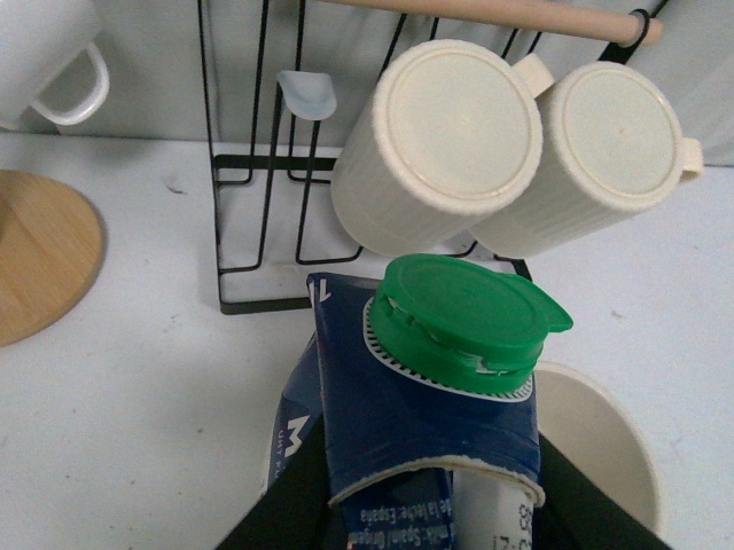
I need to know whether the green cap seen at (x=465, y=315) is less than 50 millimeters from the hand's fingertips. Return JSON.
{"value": true}

